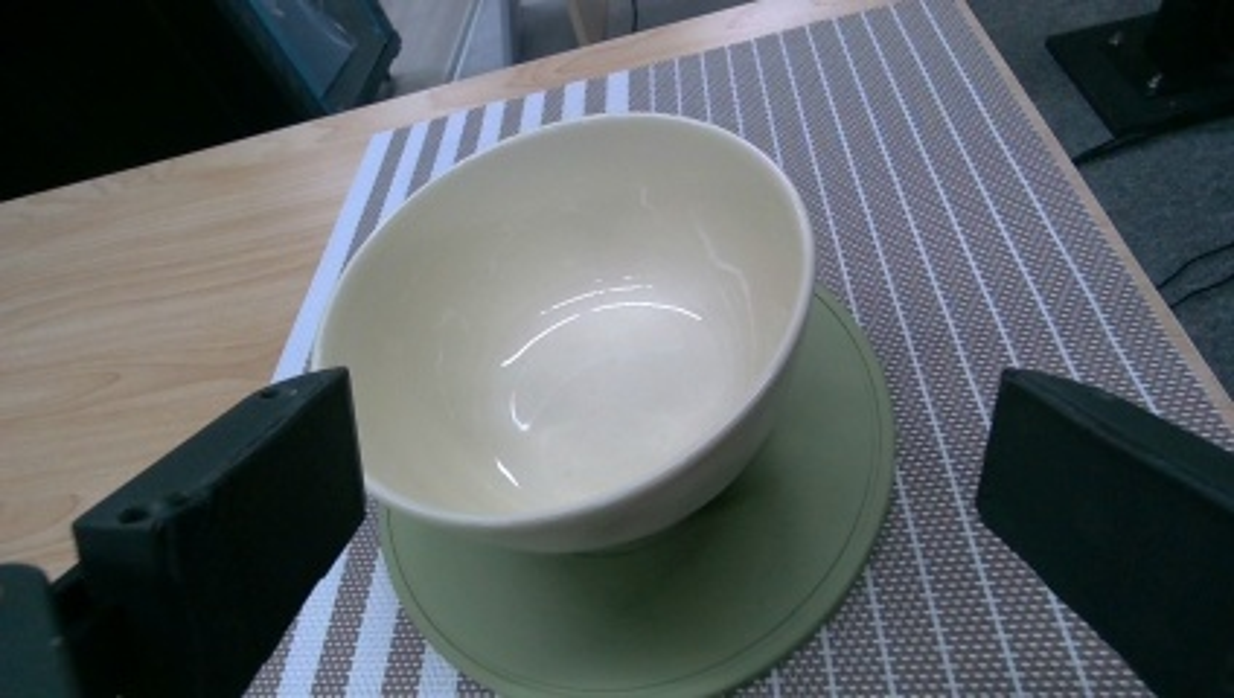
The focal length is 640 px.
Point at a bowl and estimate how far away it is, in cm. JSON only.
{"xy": [563, 321], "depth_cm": 21.1}
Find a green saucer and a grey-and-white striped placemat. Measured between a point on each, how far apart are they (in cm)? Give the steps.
Green saucer: pixel (670, 618), depth ≈ 15.9 cm
Grey-and-white striped placemat: pixel (973, 271), depth ≈ 19.9 cm
Gap in the image plane ≈ 13.5 cm
Depth gap = 19.9 − 15.9 = 4.0 cm
Straight-line distance = √(gap in the image plane² + depth gap²) = √(13.5² + 4.0²) = 14.1 cm
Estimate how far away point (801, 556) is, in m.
0.159
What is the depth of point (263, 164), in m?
0.376
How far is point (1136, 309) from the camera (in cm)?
17.7
